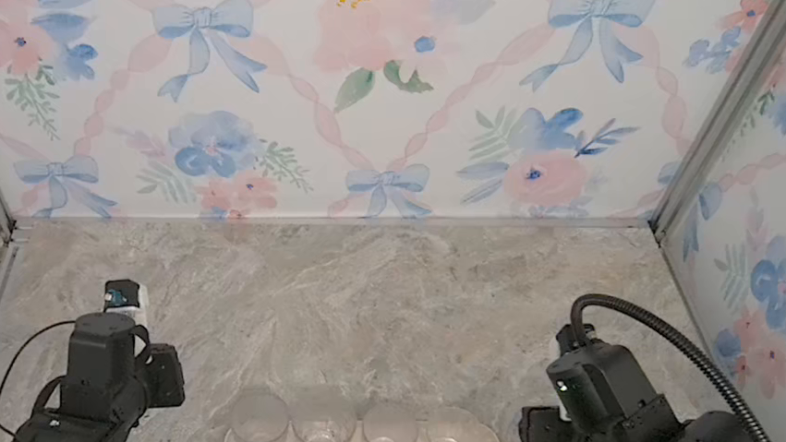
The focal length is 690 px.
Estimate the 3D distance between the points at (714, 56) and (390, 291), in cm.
60.3
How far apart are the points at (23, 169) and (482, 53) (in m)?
0.78
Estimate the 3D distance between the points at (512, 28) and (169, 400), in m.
0.73
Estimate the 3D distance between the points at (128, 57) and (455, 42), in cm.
49.0
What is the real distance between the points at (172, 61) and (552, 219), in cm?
74.4
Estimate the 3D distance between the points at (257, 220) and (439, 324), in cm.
39.9
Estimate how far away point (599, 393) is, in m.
0.56
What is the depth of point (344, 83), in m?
1.08
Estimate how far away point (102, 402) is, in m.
0.64
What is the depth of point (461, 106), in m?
1.11
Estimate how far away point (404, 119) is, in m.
1.14
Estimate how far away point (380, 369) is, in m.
1.05
